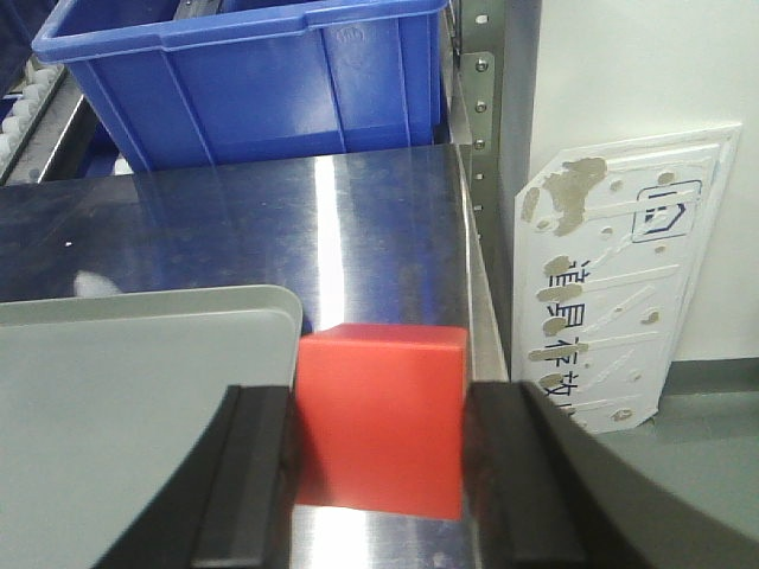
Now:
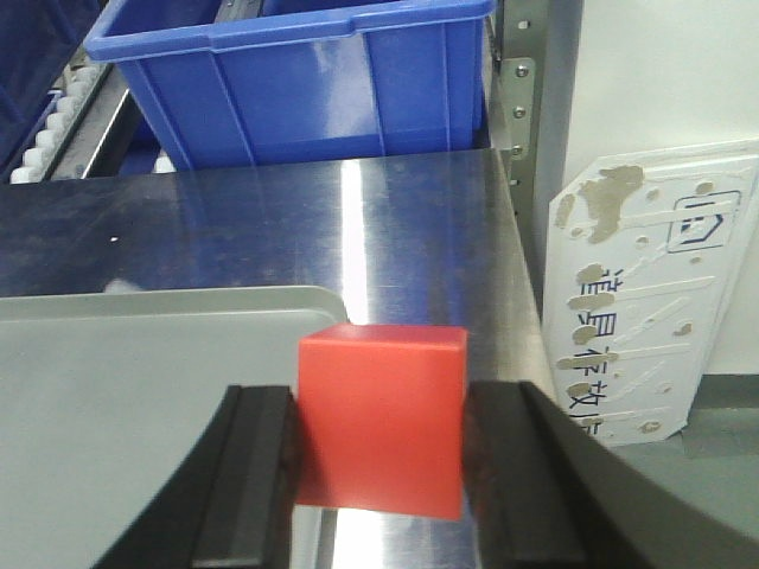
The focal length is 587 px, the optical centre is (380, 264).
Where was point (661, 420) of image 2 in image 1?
[632, 407]
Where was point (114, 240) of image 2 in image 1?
[68, 244]
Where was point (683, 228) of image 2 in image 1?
[647, 218]
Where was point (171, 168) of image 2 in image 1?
[129, 170]
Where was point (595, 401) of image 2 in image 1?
[568, 391]
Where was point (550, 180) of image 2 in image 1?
[516, 174]
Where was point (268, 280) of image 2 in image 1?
[226, 280]
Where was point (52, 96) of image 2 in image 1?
[10, 100]
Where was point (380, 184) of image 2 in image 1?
[340, 181]
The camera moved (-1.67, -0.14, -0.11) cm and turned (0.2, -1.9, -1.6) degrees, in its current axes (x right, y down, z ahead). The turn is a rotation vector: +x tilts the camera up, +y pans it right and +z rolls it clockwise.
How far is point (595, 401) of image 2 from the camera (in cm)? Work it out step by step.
In image 1: (568, 391)
Lens distortion: small
Without the rotation = (568, 391) rotated by (-0.2, 1.9, 1.6) degrees = (586, 400)
Disparity in x = 586 - 595 = -9 px, too small to triangulate
Depth by eye ≈ 113.3 cm
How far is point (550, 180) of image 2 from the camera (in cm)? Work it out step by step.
In image 1: (516, 174)
Lens distortion: small
Without the rotation = (516, 174) rotated by (-0.2, 1.9, 1.6) degrees = (539, 179)
Disparity in x = 539 - 550 = -11 px
Pixels from centre = 539 - 380 = 159 px
Depth = (focal length × move right - pixels from centre × move ahead) / disparity = (587 × (-1.67) - 159 × (-0.11)) / (-11) = (-980.29 - (-17.49)) / (-11) = -962.8 / (-11) = 87.5 cm
